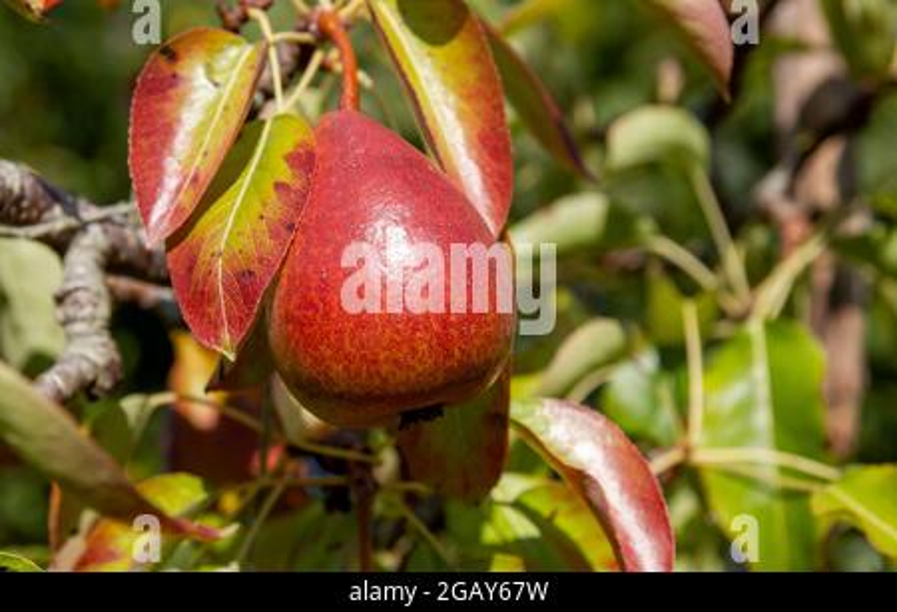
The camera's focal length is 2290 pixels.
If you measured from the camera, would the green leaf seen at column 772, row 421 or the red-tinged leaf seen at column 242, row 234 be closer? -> the red-tinged leaf
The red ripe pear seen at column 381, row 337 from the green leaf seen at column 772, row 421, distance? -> about 10.4 inches
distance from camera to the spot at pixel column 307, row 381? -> about 23.5 inches
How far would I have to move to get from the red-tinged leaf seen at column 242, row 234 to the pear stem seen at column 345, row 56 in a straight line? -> about 2.9 inches
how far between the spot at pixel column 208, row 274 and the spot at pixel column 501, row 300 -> about 3.0 inches
